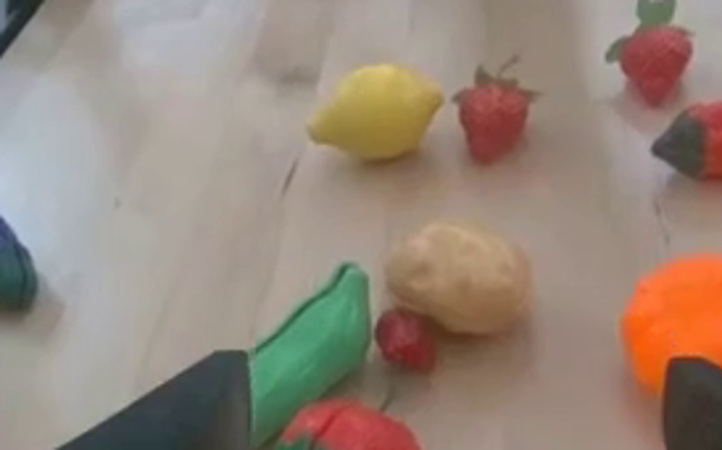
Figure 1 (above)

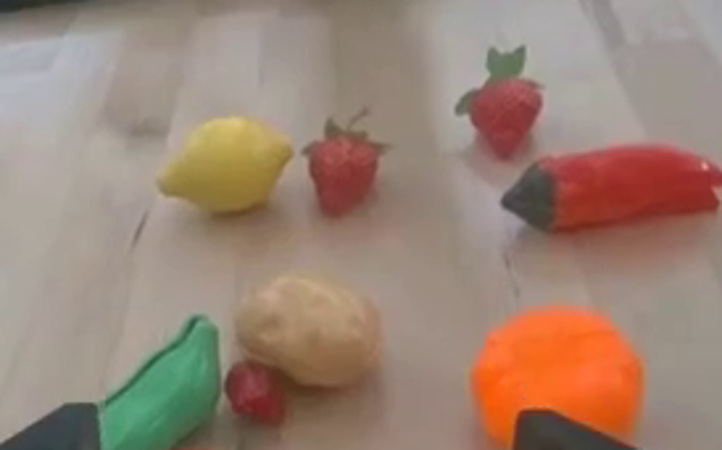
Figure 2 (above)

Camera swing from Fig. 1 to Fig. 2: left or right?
right
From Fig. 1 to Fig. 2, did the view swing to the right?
yes
